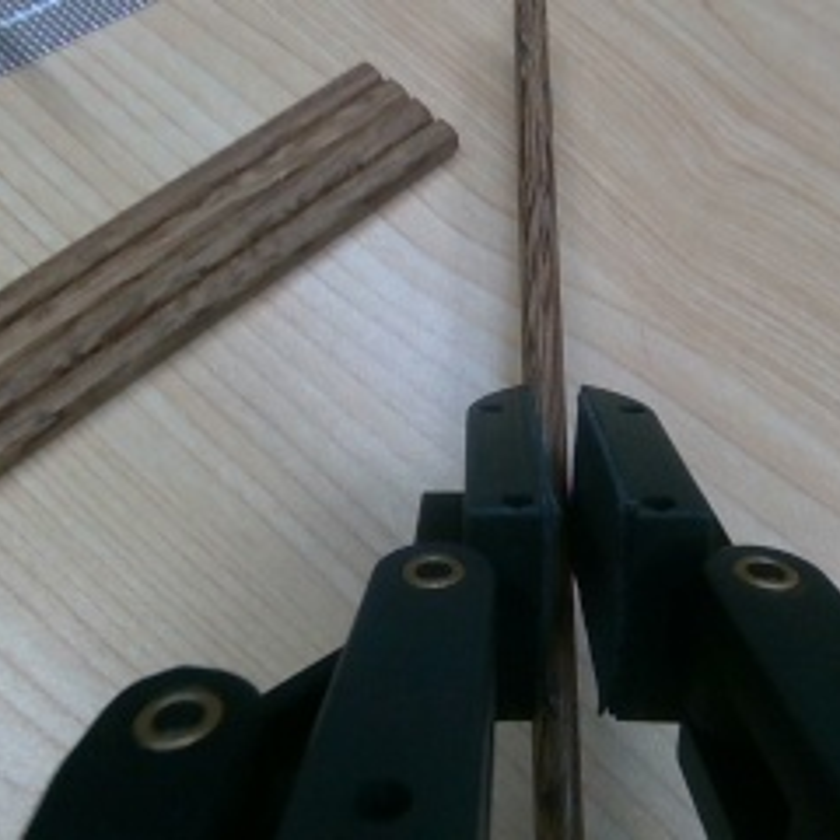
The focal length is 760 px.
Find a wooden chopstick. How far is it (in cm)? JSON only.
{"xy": [337, 190], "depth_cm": 14.6}
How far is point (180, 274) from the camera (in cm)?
13.4
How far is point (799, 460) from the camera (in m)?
0.14
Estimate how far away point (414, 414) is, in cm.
13.3
